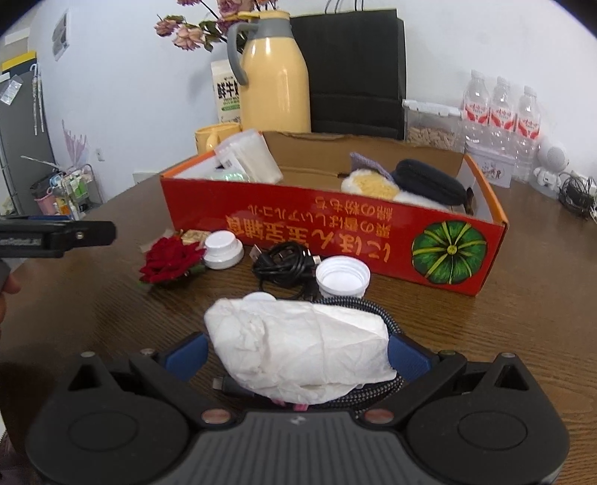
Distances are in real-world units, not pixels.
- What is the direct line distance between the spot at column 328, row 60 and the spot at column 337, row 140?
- 25.8 cm
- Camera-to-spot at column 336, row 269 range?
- 21.4 cm
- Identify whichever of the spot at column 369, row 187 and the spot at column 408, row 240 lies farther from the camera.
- the spot at column 369, row 187
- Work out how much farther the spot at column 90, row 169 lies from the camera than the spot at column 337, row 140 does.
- 95.1 cm
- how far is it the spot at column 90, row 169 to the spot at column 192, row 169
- 169.5 cm
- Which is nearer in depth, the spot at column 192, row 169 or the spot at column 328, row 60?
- the spot at column 192, row 169
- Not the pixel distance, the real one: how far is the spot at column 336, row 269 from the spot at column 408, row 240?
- 6.0 cm
